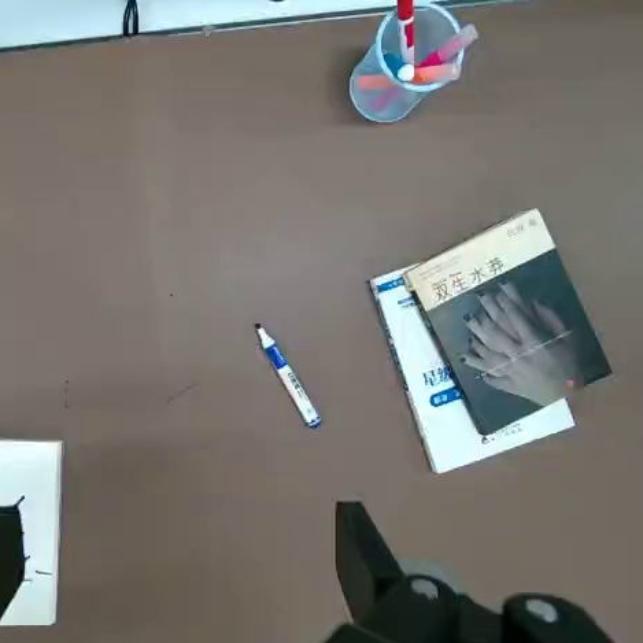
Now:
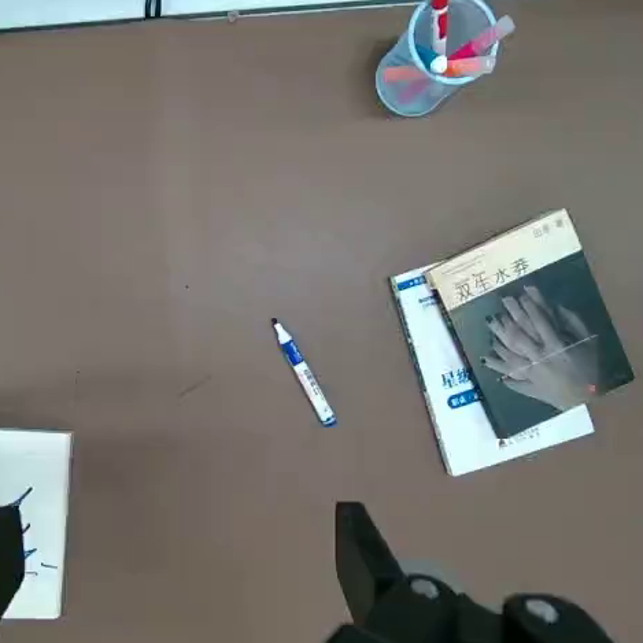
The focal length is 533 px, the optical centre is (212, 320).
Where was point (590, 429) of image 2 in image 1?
[570, 423]
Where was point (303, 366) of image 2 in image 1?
[287, 370]
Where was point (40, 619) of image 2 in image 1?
[35, 625]
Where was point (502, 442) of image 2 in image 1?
[484, 438]
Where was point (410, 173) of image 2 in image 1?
[386, 178]
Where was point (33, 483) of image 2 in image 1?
[25, 491]
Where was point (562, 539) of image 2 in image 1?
[547, 532]
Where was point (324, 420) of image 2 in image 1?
[309, 421]
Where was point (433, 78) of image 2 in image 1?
[402, 86]
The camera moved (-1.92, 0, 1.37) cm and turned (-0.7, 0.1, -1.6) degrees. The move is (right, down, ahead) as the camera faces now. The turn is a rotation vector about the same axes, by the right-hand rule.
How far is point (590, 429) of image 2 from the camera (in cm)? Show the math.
Match in image 1: (570, 423)
Lens distortion: small
With the camera's turn undone = (570, 423) rotated by (0.7, -0.1, 1.6) degrees = (565, 426)
Disparity in x = 565 − 590 = -25 px
Pixels from centre = 565 − 212 = 353 px
Depth = (focal length × move right − pixels from centre × move ahead) ÷ disparity = (533 × (-1.92) − 353 × 1.37) ÷ (-25) = (-1023.36 − 483.61) ÷ (-25) = -1506.97 ÷ (-25) = 60.3 cm
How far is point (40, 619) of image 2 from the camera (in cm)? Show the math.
Match in image 1: (35, 625)
Lens distortion: small
With the camera's turn undone = (35, 625) rotated by (0.7, -0.1, 1.6) degrees = (27, 612)
Disparity in x = 27 − 40 = -13 px
Pixels from centre = 27 − 212 = -185 px
Depth = (focal length × move right − pixels from centre × move ahead) ÷ disparity = (533 × (-1.92) − (-185) × 1.37) ÷ (-13) = (-1023.36 − (-253.45)) ÷ (-13) = -769.91 ÷ (-13) = 59.2 cm
